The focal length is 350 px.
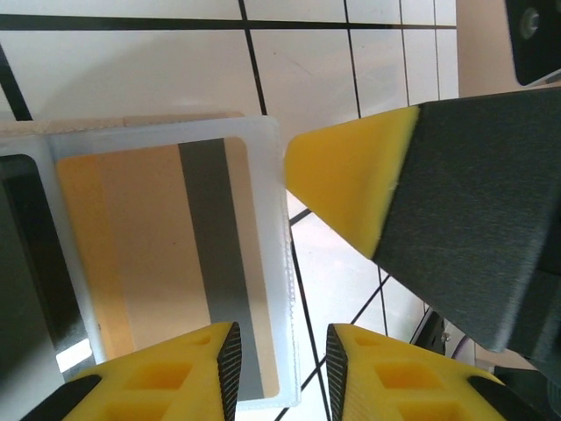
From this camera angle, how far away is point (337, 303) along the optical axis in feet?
0.778

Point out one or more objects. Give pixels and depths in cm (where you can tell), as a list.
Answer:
- striped card (167, 264)
- dark card (22, 254): 9.0 cm
- clear sleeve (264, 141)

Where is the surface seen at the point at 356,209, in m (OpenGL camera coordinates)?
(0.018, 0.001, -0.082)

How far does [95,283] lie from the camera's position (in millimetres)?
105

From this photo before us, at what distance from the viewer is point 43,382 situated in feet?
0.315

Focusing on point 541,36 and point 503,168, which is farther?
point 541,36

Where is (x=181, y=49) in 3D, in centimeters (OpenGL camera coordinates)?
(-3.8, 6.3, -13.3)

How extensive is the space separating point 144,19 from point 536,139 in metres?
0.123

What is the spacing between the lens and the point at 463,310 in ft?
0.241

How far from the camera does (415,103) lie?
13.12 inches

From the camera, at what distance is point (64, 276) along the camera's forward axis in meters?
0.099

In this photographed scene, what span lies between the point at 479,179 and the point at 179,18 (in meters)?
0.120

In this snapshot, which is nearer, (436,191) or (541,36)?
(436,191)

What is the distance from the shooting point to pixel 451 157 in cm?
7.2

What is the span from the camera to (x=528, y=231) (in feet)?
0.222

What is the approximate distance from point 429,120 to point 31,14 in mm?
109

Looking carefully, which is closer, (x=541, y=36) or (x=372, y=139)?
(x=372, y=139)

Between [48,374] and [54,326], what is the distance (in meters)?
0.014
